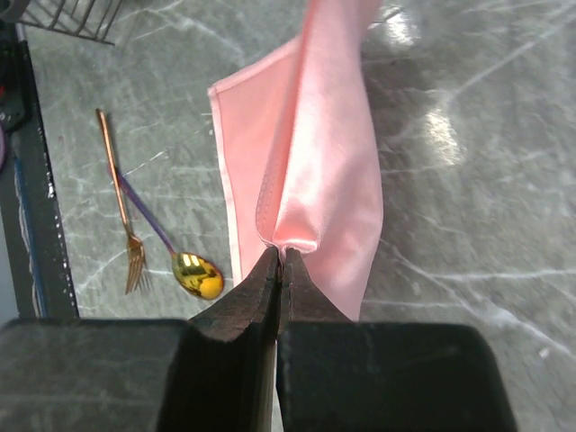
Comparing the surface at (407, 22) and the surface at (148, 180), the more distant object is the surface at (148, 180).
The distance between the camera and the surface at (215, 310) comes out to 8.4 centimetres.
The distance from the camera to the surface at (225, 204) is 33.2 centimetres.
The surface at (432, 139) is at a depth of 25.3 centimetres.
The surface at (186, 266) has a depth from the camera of 33.1 centimetres.
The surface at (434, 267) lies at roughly 25.0 centimetres from the camera.
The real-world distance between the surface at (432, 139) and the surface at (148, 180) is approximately 28.4 centimetres.
